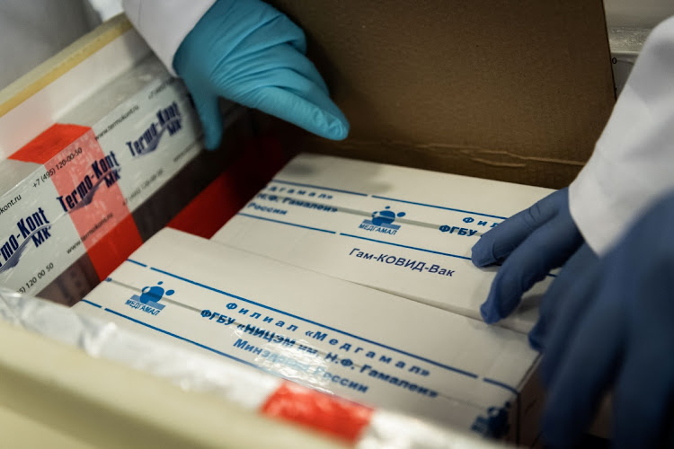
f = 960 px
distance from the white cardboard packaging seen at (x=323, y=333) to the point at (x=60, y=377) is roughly 20 centimetres
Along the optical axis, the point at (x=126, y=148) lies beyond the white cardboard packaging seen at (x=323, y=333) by 12 centimetres.
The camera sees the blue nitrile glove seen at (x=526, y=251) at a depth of 62 centimetres.
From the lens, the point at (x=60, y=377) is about 52 centimetres away.
